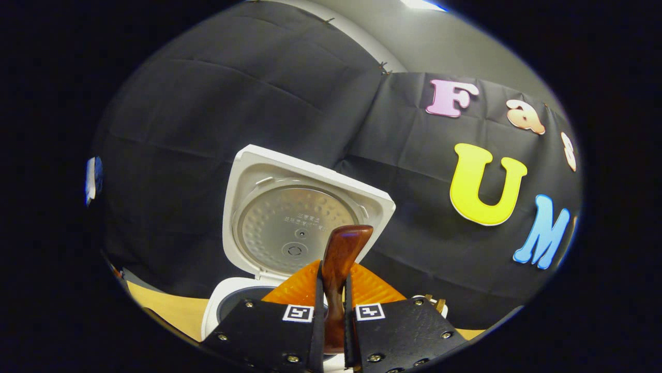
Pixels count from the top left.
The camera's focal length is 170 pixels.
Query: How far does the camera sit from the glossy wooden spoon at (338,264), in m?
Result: 0.103 metres
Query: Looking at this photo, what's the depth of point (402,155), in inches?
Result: 24.6 inches
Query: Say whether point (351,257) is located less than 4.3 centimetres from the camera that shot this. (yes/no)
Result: no
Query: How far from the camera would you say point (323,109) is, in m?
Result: 0.720 metres
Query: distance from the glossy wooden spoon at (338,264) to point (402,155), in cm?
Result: 63.5 centimetres
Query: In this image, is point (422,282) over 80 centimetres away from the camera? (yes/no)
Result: no
